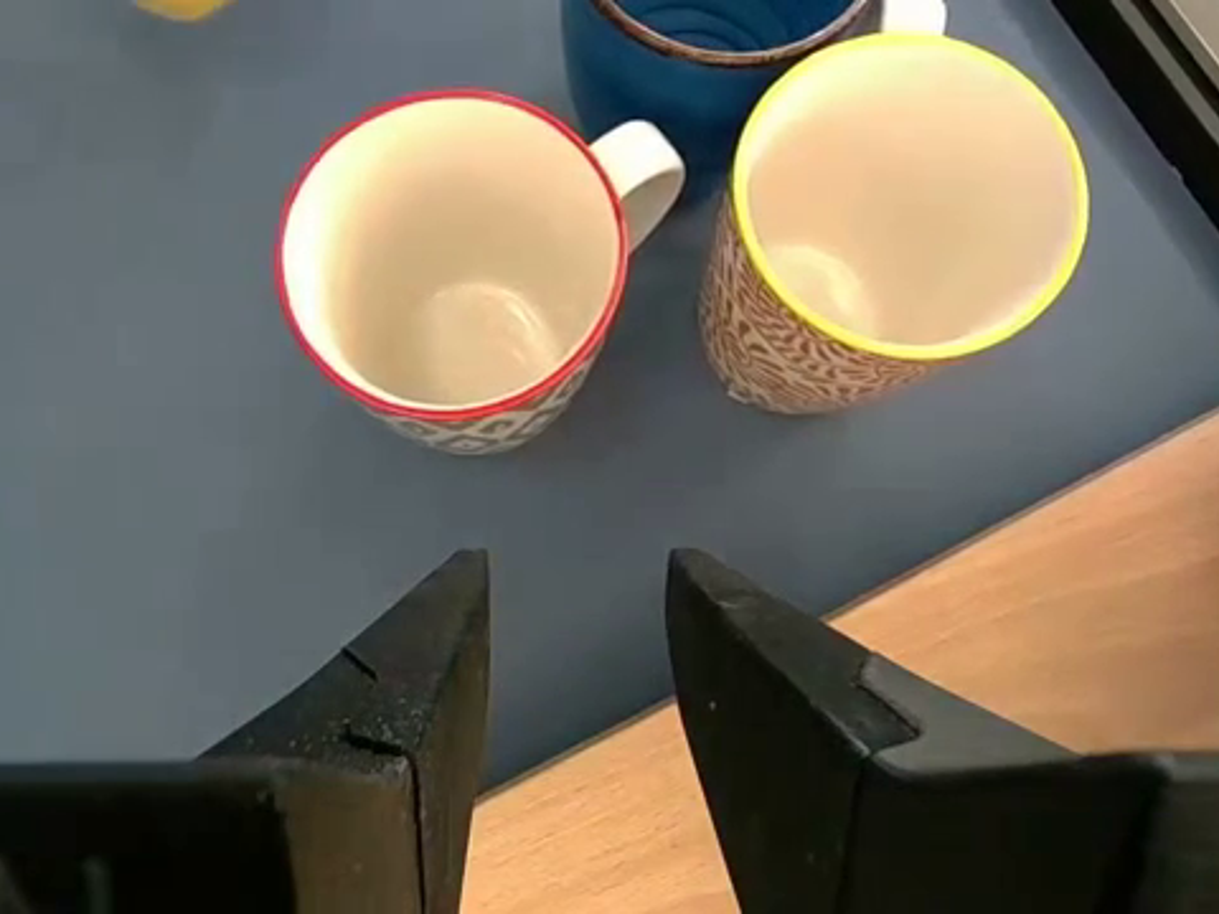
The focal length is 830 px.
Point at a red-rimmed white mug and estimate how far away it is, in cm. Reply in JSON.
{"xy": [468, 217], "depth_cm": 25.0}
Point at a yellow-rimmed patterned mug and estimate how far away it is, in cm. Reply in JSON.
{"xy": [905, 206], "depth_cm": 25.0}
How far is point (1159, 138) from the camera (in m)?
0.315
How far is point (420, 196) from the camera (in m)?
0.237
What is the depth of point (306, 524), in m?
0.295
